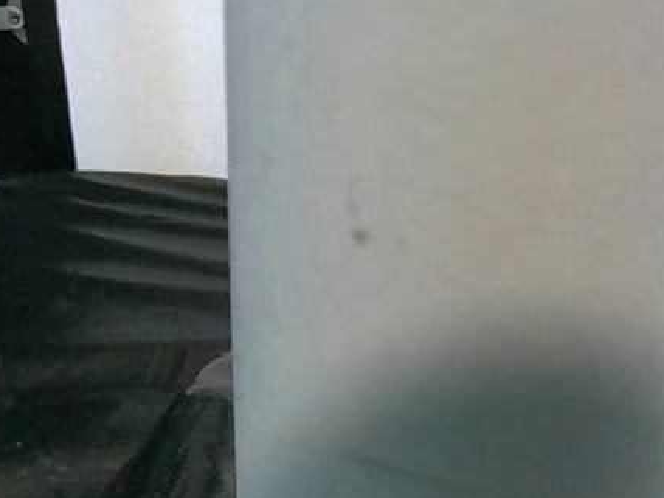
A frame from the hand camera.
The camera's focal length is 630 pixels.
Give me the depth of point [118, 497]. 6.0 centimeters.
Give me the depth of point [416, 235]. 5.2 centimeters.
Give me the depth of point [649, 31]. 4.7 centimeters.
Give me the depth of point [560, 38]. 4.7 centimeters.
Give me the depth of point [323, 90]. 5.2 centimeters.
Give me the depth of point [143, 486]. 6.0 centimeters.
